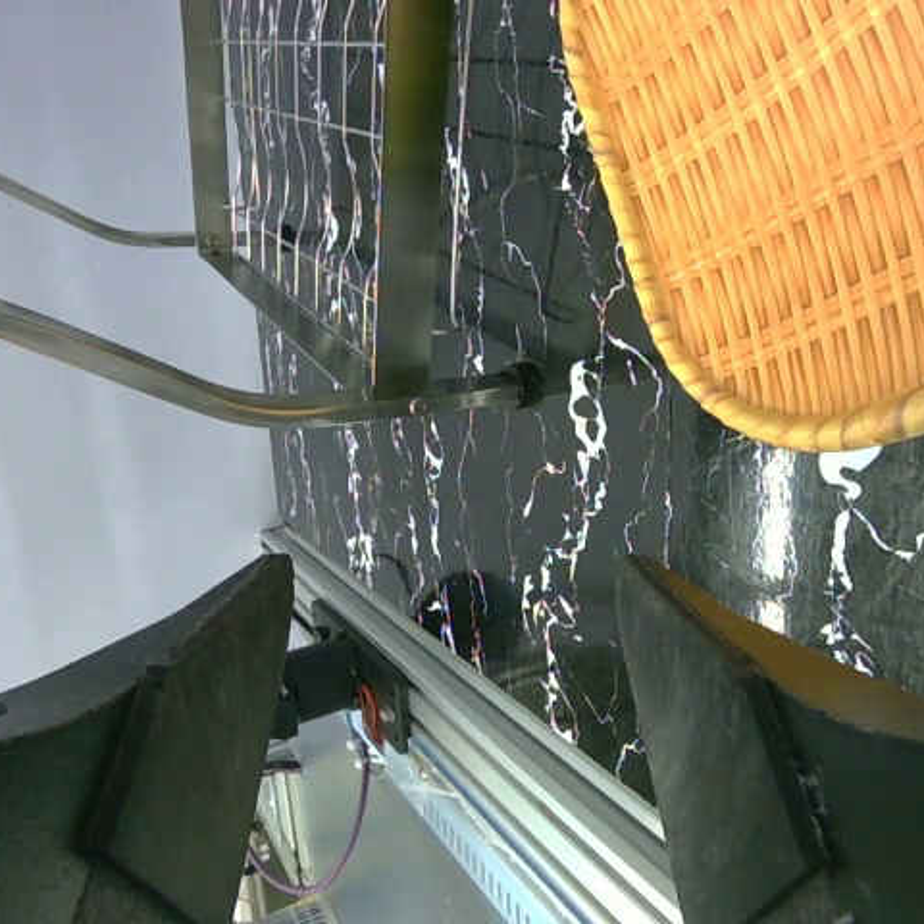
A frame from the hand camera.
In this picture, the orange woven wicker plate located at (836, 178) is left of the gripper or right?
right
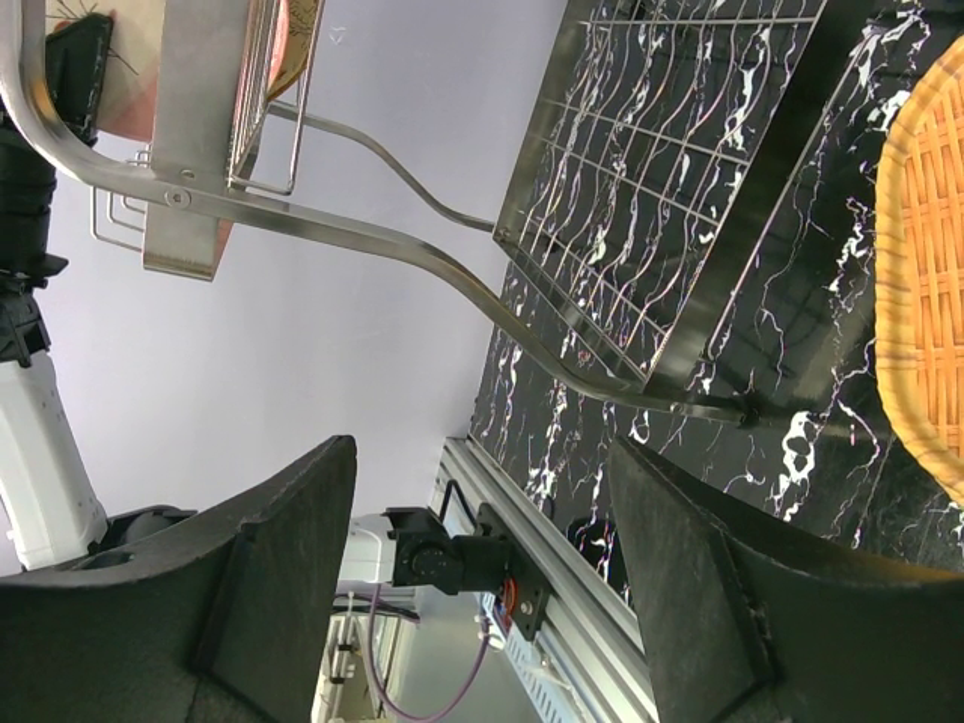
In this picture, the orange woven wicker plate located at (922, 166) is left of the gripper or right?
right
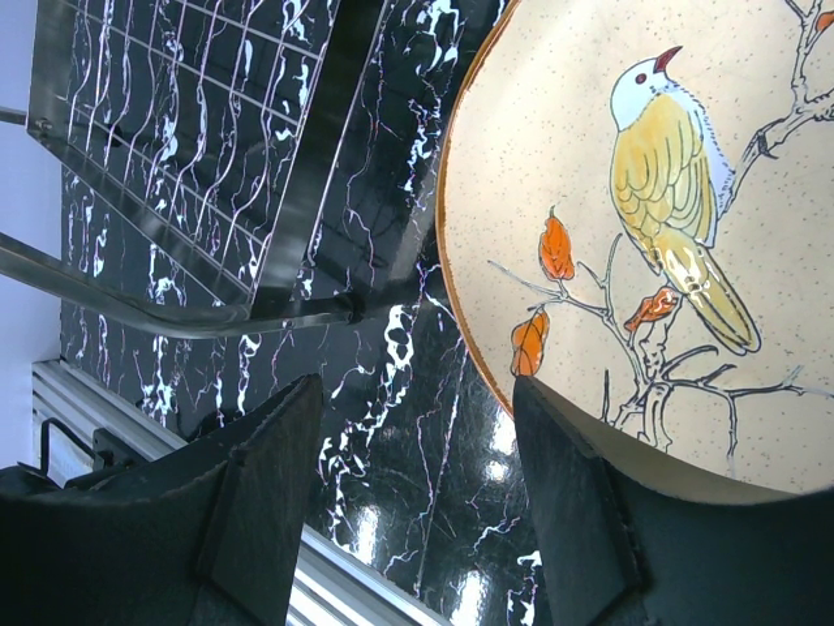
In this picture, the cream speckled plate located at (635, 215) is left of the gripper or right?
right
